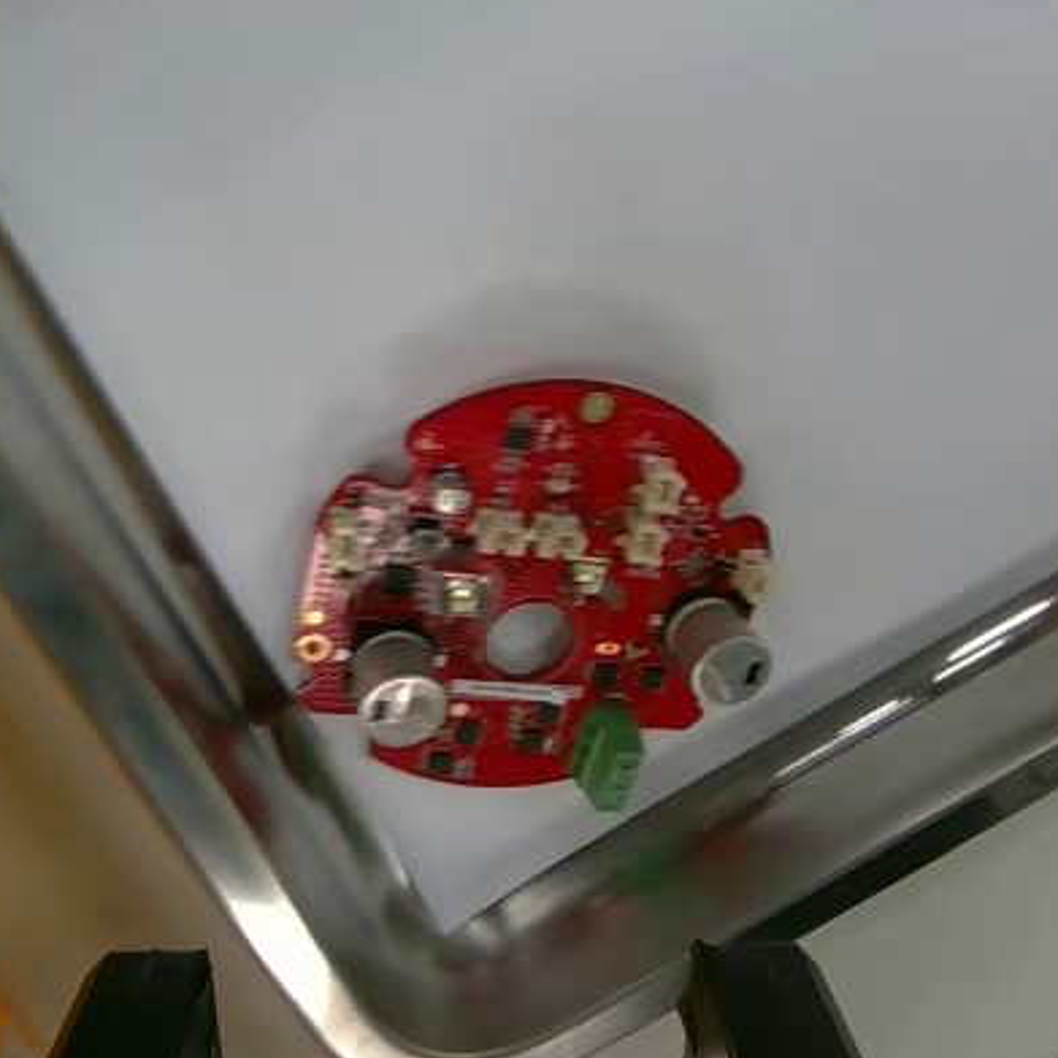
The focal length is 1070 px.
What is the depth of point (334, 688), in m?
0.203
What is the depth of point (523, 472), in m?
0.190
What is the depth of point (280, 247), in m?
0.183
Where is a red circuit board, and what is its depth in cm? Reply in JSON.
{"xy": [593, 455], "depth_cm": 19.2}
